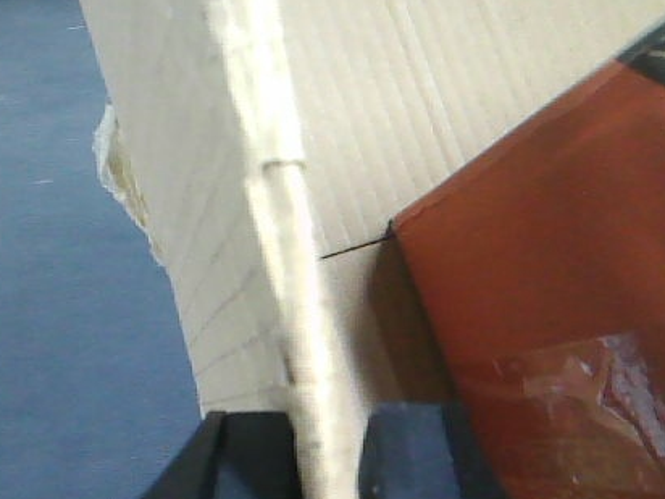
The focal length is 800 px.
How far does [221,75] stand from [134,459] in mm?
504

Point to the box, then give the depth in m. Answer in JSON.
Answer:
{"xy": [499, 57], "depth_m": 0.316}

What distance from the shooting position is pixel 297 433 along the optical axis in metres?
0.092

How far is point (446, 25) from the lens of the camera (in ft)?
1.025

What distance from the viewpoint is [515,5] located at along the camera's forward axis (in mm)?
323

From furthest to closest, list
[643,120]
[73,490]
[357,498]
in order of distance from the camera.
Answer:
[73,490] → [643,120] → [357,498]

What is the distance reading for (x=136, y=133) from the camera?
6.80 inches

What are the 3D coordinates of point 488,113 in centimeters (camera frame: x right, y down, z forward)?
(6.0, -5.3, 30.9)

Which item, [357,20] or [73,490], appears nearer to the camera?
[357,20]

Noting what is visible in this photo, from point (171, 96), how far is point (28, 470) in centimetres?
47.3

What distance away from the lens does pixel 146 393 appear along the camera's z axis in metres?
0.578

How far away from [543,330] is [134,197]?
122mm

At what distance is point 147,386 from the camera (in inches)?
22.84

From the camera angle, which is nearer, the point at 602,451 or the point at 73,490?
the point at 602,451

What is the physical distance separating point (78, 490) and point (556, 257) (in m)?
0.434

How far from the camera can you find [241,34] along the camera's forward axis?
88 millimetres

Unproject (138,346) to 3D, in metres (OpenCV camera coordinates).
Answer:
(-0.145, 0.072, 0.594)

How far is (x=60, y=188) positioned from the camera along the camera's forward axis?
2.174ft
